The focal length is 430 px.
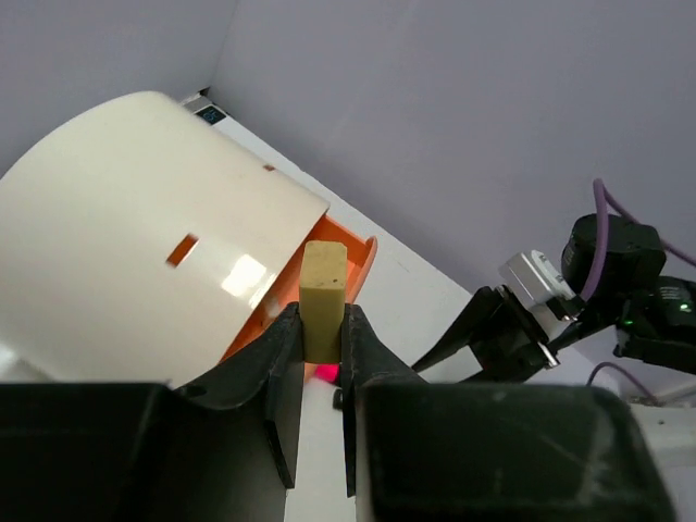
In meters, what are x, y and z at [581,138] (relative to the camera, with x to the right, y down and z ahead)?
(0.350, -0.184, 0.614)

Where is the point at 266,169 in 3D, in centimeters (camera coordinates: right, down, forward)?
(-5.6, -7.4, 32.9)

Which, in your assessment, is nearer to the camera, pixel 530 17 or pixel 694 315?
pixel 694 315

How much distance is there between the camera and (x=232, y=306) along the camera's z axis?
10.11 inches

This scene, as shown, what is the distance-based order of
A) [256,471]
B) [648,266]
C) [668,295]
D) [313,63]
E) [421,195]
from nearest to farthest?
[256,471] → [648,266] → [668,295] → [313,63] → [421,195]

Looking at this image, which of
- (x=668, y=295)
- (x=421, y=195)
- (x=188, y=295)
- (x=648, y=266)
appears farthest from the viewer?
(x=421, y=195)

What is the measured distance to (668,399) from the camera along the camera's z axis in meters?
0.78

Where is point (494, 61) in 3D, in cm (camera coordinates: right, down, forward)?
(21.8, -28.8, 59.7)

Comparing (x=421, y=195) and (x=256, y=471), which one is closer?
(x=256, y=471)

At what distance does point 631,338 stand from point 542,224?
0.37 metres

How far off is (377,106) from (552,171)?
293mm

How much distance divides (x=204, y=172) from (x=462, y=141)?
1.653 feet

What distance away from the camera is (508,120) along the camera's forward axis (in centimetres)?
63.5

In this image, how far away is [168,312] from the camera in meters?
0.25

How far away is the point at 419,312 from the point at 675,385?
1.691ft

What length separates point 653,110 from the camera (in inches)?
22.11

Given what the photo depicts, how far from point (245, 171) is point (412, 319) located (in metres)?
0.43

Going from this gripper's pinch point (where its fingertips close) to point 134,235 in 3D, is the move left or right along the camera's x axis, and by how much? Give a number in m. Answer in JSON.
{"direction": "left", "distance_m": 0.118}

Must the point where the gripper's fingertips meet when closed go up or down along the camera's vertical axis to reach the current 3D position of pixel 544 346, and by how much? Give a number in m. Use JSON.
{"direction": "down", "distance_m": 0.050}

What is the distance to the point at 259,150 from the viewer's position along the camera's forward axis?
2.411ft

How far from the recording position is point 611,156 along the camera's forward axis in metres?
0.61

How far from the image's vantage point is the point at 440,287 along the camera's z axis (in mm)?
752

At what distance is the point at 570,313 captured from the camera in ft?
1.02

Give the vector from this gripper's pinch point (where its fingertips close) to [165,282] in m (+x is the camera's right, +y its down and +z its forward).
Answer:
(-0.098, -0.007, 0.104)

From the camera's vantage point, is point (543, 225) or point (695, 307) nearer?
point (695, 307)

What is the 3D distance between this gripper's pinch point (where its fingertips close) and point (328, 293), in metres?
0.03

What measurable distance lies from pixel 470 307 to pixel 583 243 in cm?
10.9
